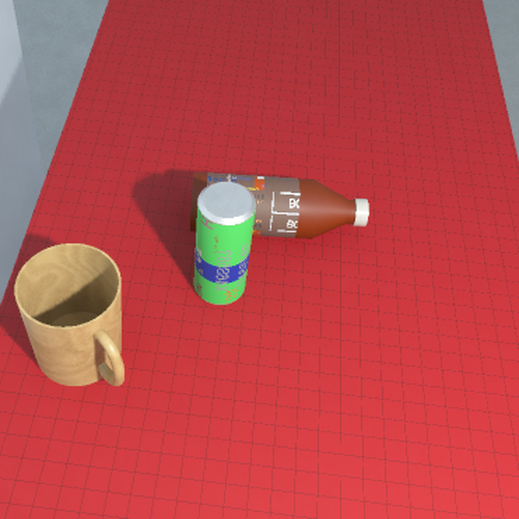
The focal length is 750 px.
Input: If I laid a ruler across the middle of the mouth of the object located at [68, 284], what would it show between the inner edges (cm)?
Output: 8.6
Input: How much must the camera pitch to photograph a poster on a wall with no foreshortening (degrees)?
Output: 52
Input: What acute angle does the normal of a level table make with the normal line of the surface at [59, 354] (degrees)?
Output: 87
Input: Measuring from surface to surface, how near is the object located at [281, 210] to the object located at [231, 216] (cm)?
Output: 2.7
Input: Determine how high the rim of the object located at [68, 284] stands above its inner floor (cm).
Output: 10.1
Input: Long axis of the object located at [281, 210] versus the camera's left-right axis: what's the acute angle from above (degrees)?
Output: 0
